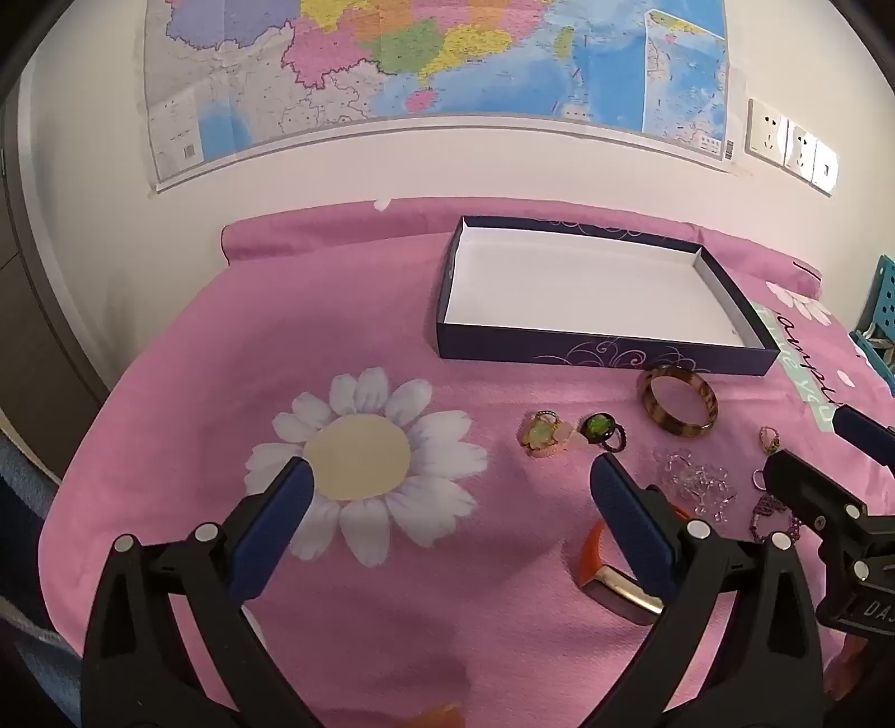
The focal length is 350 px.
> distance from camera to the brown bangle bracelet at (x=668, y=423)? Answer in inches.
7.3
